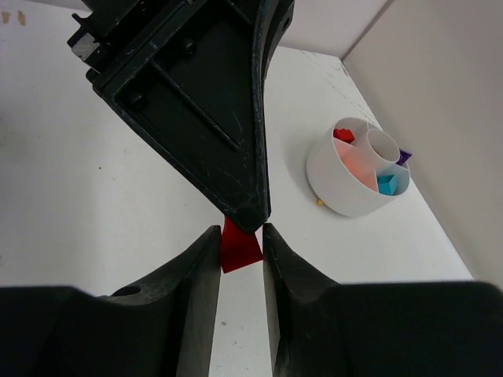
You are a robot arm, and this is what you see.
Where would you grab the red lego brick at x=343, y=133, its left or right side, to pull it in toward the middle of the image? left
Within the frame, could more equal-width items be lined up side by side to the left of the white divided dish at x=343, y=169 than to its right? yes
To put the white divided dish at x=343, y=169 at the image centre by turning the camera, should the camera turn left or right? right
